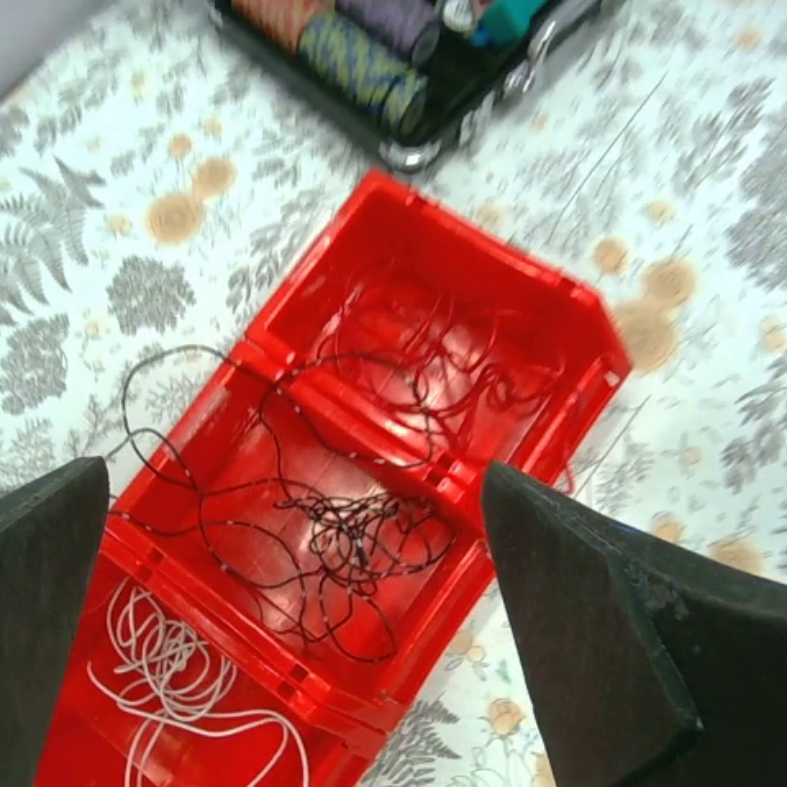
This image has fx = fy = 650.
**How much space is there between your fingertips and the red tray near column 512, row 348?**
roughly 27.9 cm

